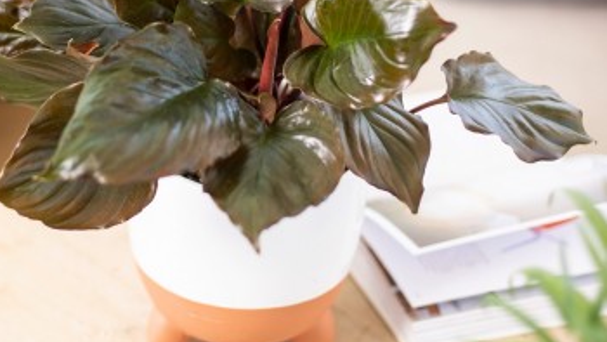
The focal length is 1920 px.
what depth is the white ceramic pot at 240,273 at
[A] 2088 millimetres [B] 1147 millimetres
Answer:
[B]
In three-dimensional space, how far apart are the terracotta pot base at 238,323 and the potted plant at 238,14?
[A] 361 millimetres [B] 191 millimetres
Answer:
[B]
